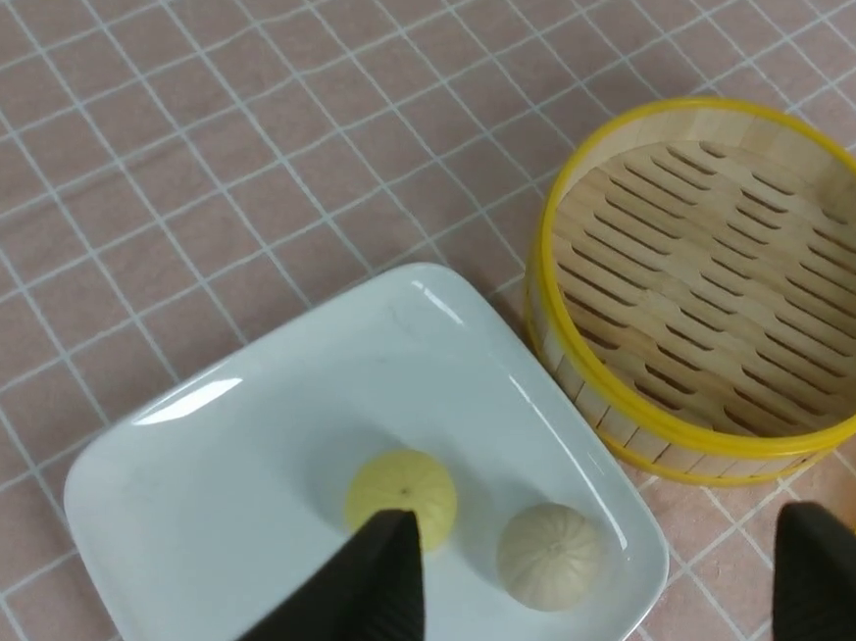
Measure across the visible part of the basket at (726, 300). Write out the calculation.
True size ≈ 22.3 cm
Edge pixels: (597, 132), (842, 440)
Size in pixels = √((842 − 597)² + (440 − 132)²) = 394 px
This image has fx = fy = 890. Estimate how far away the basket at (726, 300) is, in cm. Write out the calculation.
Distance = focal length × true size / size in pixels = 890 × 22.3 / 394 = 50.4 cm
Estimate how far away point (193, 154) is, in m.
0.55
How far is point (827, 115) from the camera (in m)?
0.65
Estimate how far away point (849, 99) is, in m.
0.66
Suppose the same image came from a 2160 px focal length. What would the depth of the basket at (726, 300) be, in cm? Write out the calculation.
Distance = focal length × true size / size in pixels = 2160 × 22.3 / 394 = 122.3 cm
